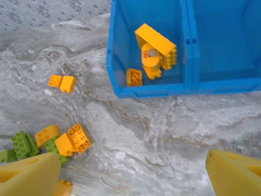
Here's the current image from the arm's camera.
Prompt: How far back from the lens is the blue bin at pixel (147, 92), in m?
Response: Roughly 0.326 m.

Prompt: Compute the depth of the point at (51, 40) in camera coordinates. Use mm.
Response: Roughly 513 mm.

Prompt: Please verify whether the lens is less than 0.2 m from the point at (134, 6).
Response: No.

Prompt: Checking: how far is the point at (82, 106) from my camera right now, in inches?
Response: Roughly 16.0 in.

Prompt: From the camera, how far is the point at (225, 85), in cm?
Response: Roughly 28.8 cm.

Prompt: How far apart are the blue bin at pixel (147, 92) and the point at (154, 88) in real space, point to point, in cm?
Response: Roughly 1.8 cm.

